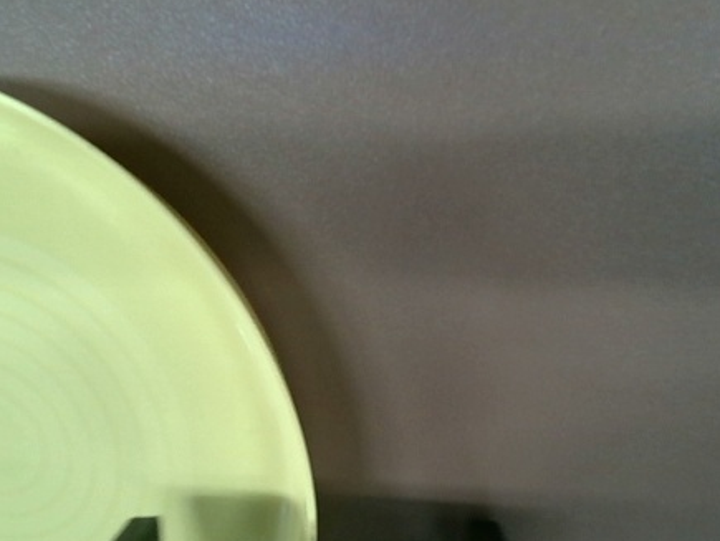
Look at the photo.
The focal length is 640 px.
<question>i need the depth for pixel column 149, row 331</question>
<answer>14.2 centimetres.</answer>
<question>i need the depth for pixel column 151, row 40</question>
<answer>13.0 centimetres.</answer>
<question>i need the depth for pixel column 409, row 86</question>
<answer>12.4 centimetres.</answer>
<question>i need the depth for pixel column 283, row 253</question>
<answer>13.6 centimetres.</answer>
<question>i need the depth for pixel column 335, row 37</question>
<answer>12.4 centimetres.</answer>
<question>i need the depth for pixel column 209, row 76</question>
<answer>13.0 centimetres.</answer>
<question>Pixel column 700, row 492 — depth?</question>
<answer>13.1 centimetres.</answer>
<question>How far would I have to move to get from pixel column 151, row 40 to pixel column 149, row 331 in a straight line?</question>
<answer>6.1 centimetres.</answer>
